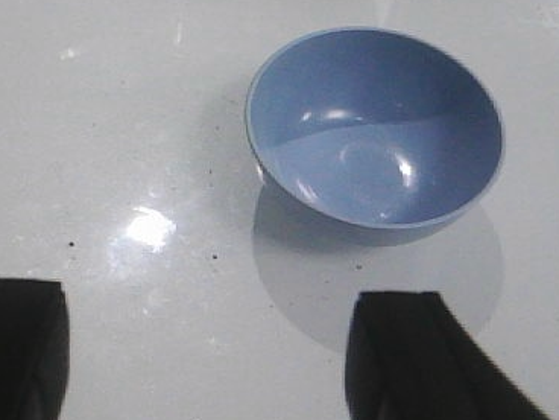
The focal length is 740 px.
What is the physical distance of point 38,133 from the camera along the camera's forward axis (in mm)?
436

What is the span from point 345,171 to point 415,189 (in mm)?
40

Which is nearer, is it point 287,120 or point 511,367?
point 511,367

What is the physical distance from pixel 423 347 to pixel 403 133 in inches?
14.11

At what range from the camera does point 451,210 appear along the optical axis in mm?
387

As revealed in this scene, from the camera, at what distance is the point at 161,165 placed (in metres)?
0.433

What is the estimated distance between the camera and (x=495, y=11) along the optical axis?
20.78 inches

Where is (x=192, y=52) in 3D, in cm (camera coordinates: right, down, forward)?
(-5.7, -10.4, 48.3)

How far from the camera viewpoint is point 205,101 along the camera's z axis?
18.20 inches

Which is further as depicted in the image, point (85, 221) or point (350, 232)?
point (85, 221)

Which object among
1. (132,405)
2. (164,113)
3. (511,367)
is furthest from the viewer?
(164,113)

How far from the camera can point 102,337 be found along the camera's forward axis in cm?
37.3

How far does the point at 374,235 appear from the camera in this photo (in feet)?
1.217

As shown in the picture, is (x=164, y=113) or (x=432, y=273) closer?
(x=432, y=273)

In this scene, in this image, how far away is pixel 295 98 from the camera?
43.2cm

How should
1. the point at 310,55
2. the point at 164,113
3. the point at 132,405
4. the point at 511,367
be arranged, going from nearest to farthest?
1. the point at 132,405
2. the point at 511,367
3. the point at 310,55
4. the point at 164,113

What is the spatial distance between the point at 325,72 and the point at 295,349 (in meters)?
0.161

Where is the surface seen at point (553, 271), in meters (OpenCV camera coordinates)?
(0.146, 0.032, 0.420)

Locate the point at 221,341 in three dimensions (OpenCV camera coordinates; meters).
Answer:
(-0.030, 0.066, 0.379)

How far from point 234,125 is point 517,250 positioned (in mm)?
175

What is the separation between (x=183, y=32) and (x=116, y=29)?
45mm

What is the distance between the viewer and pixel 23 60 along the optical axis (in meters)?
0.467

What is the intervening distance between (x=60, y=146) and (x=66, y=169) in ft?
0.057
